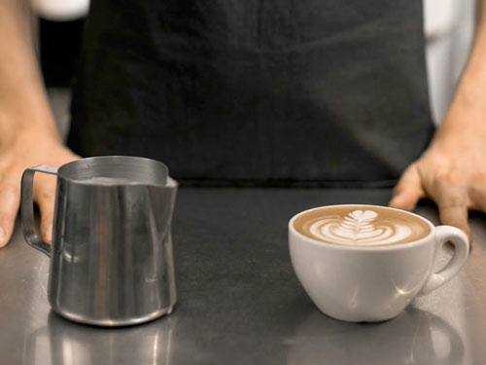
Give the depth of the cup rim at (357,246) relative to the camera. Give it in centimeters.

87.2

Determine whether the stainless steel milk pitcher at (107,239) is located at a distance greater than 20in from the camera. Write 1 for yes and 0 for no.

1

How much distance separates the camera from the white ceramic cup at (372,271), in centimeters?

87.1

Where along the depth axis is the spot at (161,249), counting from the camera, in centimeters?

89.3

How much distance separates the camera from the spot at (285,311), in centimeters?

93.0

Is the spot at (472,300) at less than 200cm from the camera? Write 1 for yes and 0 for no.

1

